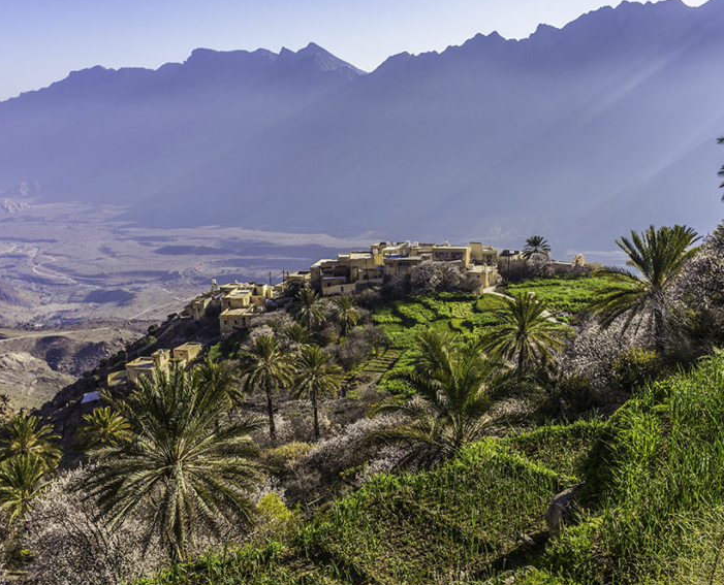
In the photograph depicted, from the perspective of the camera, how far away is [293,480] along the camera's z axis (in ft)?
80.7

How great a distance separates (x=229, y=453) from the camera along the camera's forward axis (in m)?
15.0

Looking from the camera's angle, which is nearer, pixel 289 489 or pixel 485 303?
pixel 289 489

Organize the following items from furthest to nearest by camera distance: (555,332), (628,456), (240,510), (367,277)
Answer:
(367,277) → (555,332) → (240,510) → (628,456)

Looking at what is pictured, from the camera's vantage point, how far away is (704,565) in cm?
480

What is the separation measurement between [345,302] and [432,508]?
49.0m

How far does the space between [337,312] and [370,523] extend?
52.3m

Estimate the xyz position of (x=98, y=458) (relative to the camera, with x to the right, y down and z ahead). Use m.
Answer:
(-7.64, 4.86, 14.07)

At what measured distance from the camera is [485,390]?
15.8m

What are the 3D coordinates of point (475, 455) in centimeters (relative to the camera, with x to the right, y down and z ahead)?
(307, 442, 1259)

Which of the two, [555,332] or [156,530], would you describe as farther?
[555,332]

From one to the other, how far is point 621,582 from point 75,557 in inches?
752

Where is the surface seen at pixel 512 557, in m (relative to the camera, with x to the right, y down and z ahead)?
(2.82, 4.97, 8.60)

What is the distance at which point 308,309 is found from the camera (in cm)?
5735

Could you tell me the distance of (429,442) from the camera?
49.3 ft

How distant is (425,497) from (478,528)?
5.31 feet

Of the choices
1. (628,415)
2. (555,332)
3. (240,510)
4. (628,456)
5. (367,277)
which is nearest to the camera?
(628,456)

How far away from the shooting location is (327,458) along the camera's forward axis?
26.0 m

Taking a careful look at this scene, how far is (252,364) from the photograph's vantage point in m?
35.8

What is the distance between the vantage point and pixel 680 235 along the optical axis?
2124 cm

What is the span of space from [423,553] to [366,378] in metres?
38.1

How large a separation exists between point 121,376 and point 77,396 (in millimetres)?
10541

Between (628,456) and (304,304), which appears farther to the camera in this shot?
(304,304)
